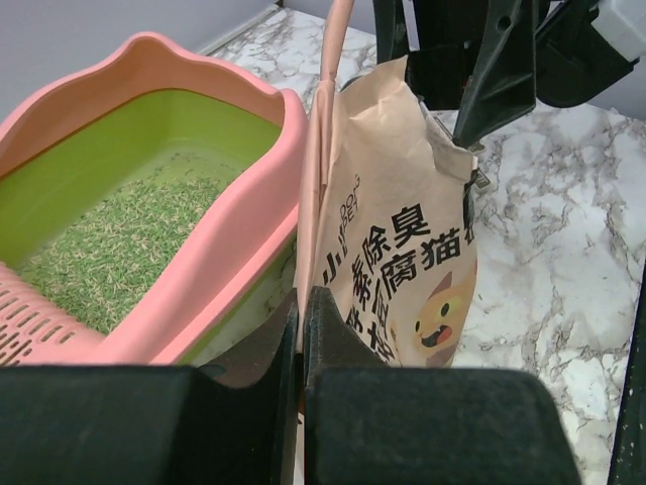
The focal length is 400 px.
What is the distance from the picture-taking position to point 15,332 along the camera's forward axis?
0.934ft

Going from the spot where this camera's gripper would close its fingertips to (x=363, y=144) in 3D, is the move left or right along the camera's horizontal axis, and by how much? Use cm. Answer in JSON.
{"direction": "right", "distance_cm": 2.4}

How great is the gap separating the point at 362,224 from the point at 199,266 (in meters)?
0.149

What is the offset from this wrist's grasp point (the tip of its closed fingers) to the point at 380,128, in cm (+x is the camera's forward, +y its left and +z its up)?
(3.6, -3.2, 7.4)

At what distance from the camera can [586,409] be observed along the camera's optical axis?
1.154ft

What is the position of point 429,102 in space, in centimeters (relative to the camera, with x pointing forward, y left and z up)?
(32.7, -8.5, 12.0)

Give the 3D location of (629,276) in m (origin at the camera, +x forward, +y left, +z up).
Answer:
(0.435, -0.336, -0.032)

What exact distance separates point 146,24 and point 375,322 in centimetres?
62.3

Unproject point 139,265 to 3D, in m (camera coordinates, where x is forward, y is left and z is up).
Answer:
(0.412, 0.196, -0.018)

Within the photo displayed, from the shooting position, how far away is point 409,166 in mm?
200

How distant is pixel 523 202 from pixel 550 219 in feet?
0.124

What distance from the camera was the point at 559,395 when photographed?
0.358m

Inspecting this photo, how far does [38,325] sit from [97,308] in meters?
0.097

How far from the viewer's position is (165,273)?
0.281 meters

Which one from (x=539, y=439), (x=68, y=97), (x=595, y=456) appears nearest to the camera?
(x=539, y=439)

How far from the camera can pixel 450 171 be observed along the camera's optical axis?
219 mm

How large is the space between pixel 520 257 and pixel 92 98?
0.499 meters

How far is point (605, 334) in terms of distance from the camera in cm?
39.4

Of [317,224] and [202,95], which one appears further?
[202,95]

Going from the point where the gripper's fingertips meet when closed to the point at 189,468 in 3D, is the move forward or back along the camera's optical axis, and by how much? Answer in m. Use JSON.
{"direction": "back", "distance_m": 0.115}

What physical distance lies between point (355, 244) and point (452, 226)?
81mm

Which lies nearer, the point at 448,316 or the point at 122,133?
the point at 448,316

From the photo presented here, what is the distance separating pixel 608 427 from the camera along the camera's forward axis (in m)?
0.343

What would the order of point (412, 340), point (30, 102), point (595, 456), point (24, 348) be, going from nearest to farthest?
point (412, 340) → point (24, 348) → point (595, 456) → point (30, 102)

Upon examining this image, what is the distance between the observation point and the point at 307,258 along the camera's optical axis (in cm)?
13.8

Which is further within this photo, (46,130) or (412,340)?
(46,130)

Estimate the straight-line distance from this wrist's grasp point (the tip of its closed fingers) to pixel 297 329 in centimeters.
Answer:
4.4
